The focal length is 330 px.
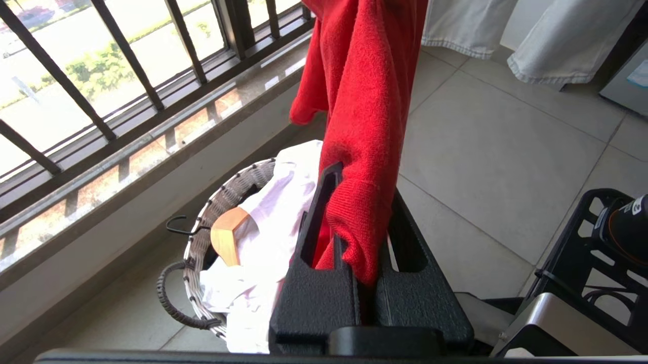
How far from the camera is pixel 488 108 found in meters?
1.252

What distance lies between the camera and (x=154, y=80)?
0.808m

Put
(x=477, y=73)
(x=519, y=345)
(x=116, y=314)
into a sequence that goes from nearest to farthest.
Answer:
1. (x=519, y=345)
2. (x=116, y=314)
3. (x=477, y=73)

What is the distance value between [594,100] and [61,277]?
180.7 centimetres

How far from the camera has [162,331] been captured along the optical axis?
0.828m

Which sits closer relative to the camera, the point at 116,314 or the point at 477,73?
the point at 116,314

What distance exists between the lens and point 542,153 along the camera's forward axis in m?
1.127

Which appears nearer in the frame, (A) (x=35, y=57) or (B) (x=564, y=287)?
(B) (x=564, y=287)

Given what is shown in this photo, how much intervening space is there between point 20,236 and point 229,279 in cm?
49.4

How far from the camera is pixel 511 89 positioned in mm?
1305

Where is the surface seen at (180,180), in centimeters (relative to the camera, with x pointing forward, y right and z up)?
(87.8, -38.3, 1.6)

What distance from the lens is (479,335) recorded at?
0.597 meters

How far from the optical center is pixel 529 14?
3.758ft

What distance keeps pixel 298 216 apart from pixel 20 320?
69.9cm

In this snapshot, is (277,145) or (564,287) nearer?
(564,287)

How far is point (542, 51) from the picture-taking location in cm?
64.5

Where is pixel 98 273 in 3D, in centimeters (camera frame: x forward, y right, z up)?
(83.6, -57.5, -22.3)

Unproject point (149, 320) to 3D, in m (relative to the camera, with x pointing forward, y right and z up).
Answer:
(0.843, -0.451, -0.345)

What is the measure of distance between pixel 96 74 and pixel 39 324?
613mm

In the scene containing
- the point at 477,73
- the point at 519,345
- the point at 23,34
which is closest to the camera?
the point at 519,345

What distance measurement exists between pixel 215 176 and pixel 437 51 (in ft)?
3.649

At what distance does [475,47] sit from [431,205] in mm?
482

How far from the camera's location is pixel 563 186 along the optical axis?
1.054 meters
